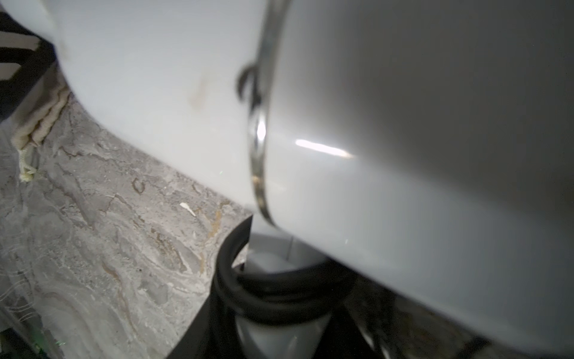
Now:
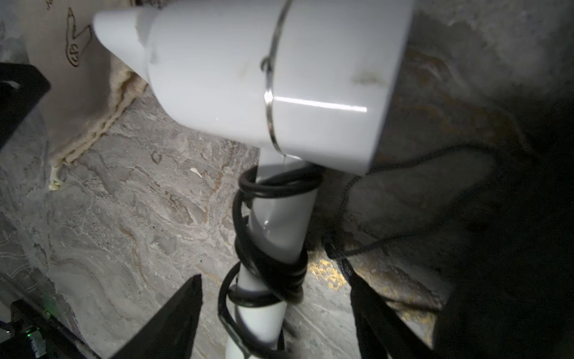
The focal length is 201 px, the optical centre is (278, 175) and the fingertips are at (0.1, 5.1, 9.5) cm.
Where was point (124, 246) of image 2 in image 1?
[109, 288]
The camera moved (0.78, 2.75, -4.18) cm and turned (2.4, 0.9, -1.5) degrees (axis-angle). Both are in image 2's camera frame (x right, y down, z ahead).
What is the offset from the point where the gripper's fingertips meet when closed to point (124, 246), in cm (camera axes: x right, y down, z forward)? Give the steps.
In image 1: (109, 288)
Lens distortion: small
Without the rotation = (109, 288) rotated by (-2.4, -0.9, 1.5) degrees = (96, 296)
Parallax in y = 296 - 246 = 50 px
Pixels from centre = 296 - 175 = 121 px
Depth = (focal length × move down - pixels from centre × move ahead) / parallax = (201 × 2.75 - 121 × (-4.18)) / 50 = (552.75 - (-505.78)) / 50 = 1058.53 / 50 = 21.2 cm
Right of the camera ≈ -16.3 cm
Down from the camera ≈ 7.0 cm
From the fingertips = (right, down, depth) - fingertips = (-16.3, 7.0, 21.2) - (0.1, 5.1, 9.5) = (-16.4, 1.9, 11.7) cm
If I closed now, would that point be between the fingertips? no
